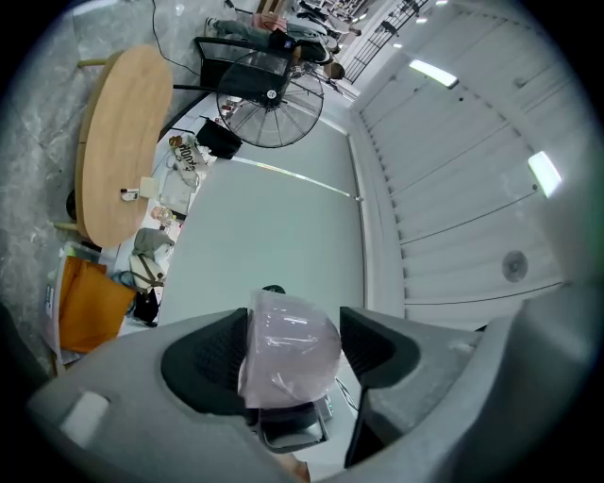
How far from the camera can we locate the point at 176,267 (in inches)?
37.77

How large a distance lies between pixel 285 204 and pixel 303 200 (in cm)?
24.8

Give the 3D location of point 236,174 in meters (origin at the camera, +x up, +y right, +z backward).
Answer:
(0.742, -0.715, -1.438)

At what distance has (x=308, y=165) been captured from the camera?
190.9 centimetres

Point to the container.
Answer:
(288, 350)

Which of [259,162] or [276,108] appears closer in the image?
[276,108]

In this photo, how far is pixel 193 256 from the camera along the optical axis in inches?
41.20

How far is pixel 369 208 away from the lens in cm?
196.7

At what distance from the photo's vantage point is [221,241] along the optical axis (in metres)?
1.178

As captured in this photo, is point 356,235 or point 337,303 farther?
point 356,235

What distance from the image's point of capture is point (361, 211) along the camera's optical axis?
2.031 m

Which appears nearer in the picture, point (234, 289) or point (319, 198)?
point (234, 289)

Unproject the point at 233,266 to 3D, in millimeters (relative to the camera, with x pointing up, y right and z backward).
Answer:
(-228, -578, -1160)

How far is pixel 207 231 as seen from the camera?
1.151 m

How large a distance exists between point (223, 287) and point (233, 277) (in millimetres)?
118

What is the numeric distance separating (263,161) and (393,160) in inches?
82.25

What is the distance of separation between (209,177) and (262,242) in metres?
0.917

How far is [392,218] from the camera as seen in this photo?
1873 millimetres
